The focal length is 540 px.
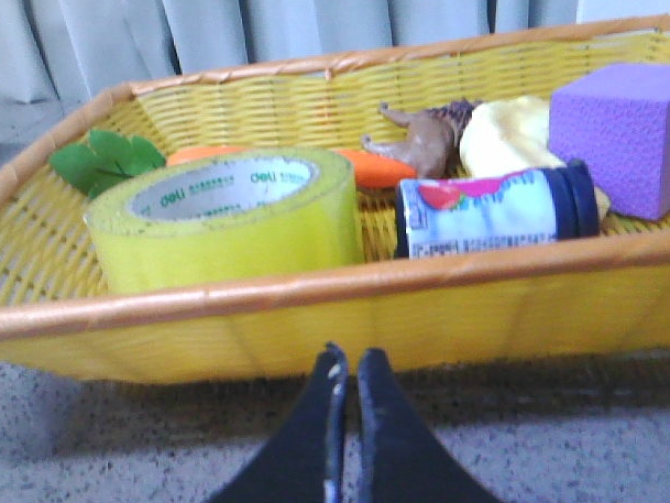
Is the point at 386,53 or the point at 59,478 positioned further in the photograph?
the point at 386,53

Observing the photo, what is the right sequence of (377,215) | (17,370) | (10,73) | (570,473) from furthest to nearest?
(10,73) > (377,215) > (17,370) > (570,473)

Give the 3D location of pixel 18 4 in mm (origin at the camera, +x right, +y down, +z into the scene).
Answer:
(-348, -271, 598)

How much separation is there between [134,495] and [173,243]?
0.082 meters

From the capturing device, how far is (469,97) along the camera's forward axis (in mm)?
382

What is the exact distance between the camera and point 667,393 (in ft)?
0.620

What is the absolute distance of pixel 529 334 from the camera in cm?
17.6

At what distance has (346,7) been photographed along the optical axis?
0.566 metres

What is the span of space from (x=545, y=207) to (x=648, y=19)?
0.241 meters

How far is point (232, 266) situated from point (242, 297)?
0.137 feet

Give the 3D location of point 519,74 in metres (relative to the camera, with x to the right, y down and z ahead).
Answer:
(0.130, -0.125, 0.377)

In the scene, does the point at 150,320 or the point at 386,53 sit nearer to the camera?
the point at 150,320

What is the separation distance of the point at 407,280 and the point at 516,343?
0.062m

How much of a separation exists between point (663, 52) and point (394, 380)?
36.2 centimetres

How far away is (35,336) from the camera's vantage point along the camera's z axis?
15.5 cm

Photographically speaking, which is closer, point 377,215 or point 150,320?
point 150,320

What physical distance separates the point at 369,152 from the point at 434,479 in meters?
0.258

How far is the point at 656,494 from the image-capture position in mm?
158

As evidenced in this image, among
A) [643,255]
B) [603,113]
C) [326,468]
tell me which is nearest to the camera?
[326,468]

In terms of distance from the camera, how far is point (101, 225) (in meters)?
0.203

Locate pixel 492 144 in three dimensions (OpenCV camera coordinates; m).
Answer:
(0.085, -0.057, 0.288)

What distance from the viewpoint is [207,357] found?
0.585 feet

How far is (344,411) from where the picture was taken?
0.087 meters
